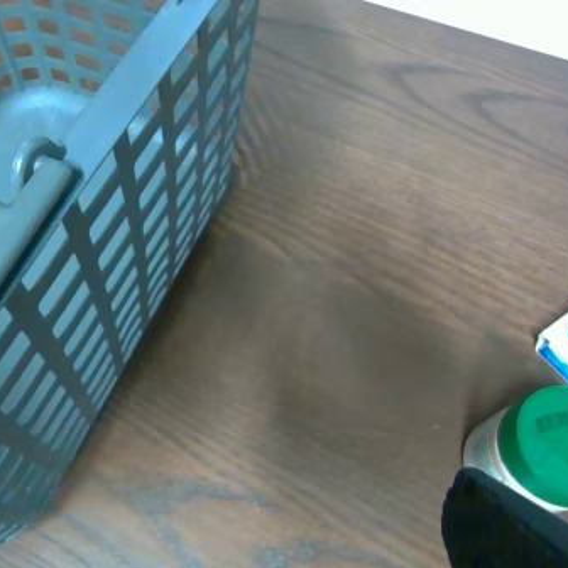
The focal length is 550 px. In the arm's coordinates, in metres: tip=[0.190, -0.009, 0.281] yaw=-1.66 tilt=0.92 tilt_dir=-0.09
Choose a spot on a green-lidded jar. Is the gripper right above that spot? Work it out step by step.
Green-lidded jar: pixel (551, 445)
Spot straight below the gripper: (208, 559)
Gap right in the picture ≈ 0.191 m
Gap up in the picture ≈ 0.056 m
Picture right, in the arm's axes = (cos(yaw), sin(yaw)) = (cos(-1.66), sin(-1.66)) = (-0.089, -0.996)
Picture up, in the arm's axes = (-sin(yaw), cos(yaw)) = (0.996, -0.089)
Move = gap right · picture right + gap up · picture up = 0.191 · (-0.089, -0.996) + 0.056 · (0.996, -0.089) = (0.039, -0.195) m
New position = tip + move = (0.190, -0.009) + (0.039, -0.195) = (0.229, -0.204) m
Distance to move = √(0.039² + (-0.195)²) = 0.199 m
Lined up (within 0.02 m)? 0.199 ≥ 0.02, so no
